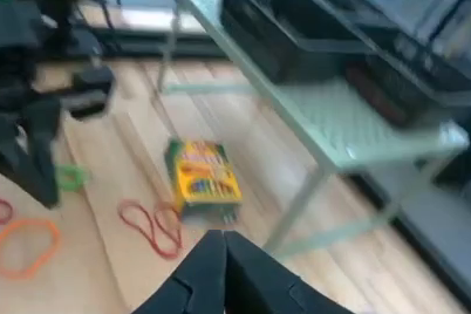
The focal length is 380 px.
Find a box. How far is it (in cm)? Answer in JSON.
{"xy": [207, 191], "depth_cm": 43.3}
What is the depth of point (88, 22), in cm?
62.4
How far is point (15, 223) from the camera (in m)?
0.36
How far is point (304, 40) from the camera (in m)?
0.47
